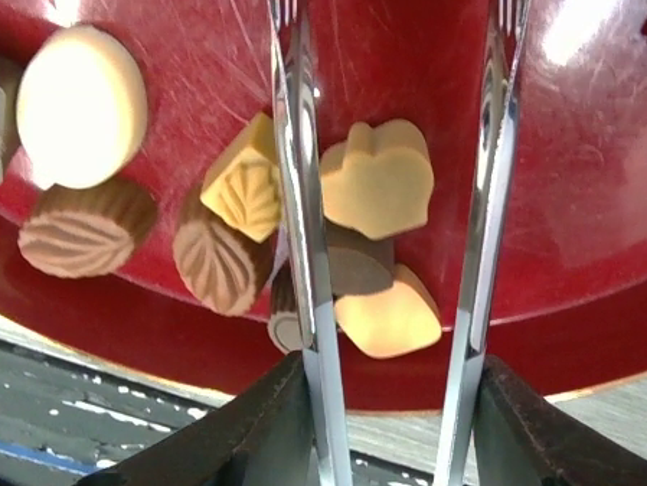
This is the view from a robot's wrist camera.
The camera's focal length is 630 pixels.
In the camera's image, would moving the chocolate located at column 85, row 230 straight to the right head it toward the metal tweezers located at column 294, row 111?
yes
If the metal tweezers located at column 294, row 111 shifted slightly left in the frame, would the horizontal distance between the metal tweezers located at column 294, row 111 and the chocolate located at column 85, row 230 shrink?
yes
